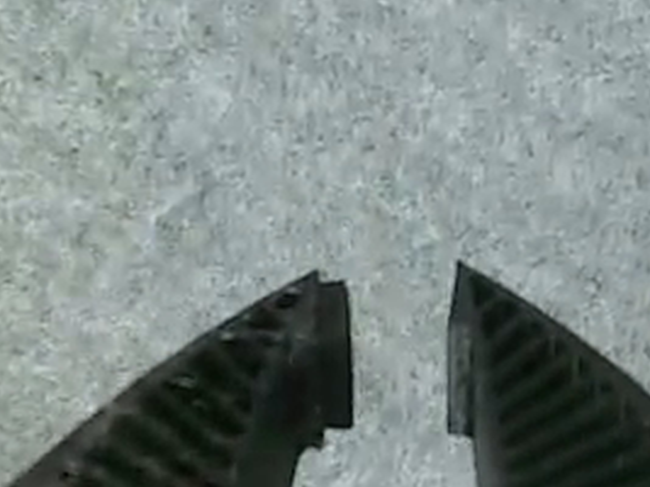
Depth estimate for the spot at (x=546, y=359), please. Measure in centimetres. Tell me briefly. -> The estimated depth of the spot at (x=546, y=359) from the camera is 11.7 cm.
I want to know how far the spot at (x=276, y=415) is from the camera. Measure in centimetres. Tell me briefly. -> The z-distance from the camera to the spot at (x=276, y=415) is 11.7 cm.
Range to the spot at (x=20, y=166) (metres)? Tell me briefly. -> The camera sees the spot at (x=20, y=166) at a depth of 0.254 m.
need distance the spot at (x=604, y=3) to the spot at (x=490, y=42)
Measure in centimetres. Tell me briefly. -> The spot at (x=604, y=3) and the spot at (x=490, y=42) sit about 2.6 cm from each other.
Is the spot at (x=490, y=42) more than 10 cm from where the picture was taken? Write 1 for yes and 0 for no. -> 1
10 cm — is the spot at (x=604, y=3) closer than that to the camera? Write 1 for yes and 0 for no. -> 0
